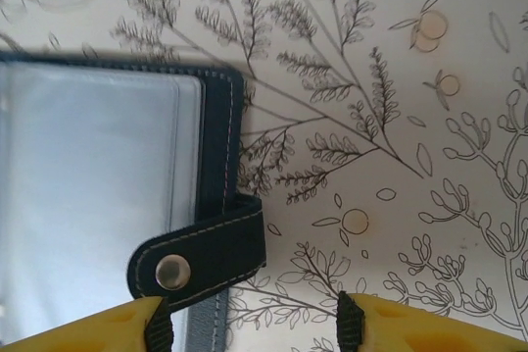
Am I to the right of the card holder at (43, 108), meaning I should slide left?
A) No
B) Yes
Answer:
B)
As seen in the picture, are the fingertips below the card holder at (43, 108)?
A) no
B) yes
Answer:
B)
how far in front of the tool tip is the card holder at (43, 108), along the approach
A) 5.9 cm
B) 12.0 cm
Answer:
A)
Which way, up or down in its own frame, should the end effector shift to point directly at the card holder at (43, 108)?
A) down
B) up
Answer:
B)
